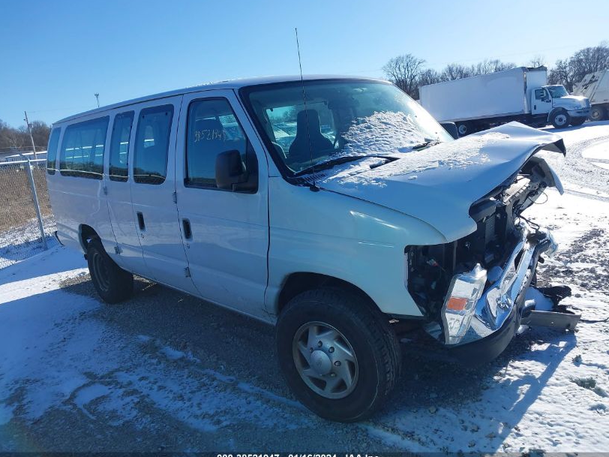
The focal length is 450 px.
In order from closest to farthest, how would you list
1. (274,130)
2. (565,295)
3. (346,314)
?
(346,314)
(274,130)
(565,295)

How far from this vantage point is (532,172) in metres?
3.95

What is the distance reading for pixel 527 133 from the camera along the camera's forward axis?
3870mm

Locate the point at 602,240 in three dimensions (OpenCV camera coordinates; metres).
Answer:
(3.71, 0.15, 5.65)

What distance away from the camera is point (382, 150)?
11.4 ft

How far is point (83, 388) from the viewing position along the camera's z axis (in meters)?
3.81

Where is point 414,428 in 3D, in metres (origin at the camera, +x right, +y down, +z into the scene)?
(0.69, 1.26, 2.86)

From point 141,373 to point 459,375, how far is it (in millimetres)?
2634

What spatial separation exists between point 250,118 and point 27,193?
18276 mm

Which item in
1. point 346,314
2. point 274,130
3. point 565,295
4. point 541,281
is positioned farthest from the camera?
point 541,281

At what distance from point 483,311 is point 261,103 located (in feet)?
6.91

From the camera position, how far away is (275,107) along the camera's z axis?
3.42 metres

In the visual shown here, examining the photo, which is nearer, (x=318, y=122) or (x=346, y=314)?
(x=346, y=314)

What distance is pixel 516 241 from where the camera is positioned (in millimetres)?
3419

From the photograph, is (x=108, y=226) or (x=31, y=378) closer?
(x=31, y=378)

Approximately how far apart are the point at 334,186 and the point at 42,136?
69.6 meters

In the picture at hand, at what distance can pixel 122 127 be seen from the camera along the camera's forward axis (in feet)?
15.3

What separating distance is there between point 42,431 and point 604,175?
1127 cm

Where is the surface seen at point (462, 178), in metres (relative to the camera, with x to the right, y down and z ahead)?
(0.96, -0.30, 2.76)

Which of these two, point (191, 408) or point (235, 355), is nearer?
point (191, 408)

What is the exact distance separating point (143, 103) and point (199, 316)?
2.30 metres

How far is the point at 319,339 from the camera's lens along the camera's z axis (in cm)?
296

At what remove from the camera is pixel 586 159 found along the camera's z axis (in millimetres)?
13061
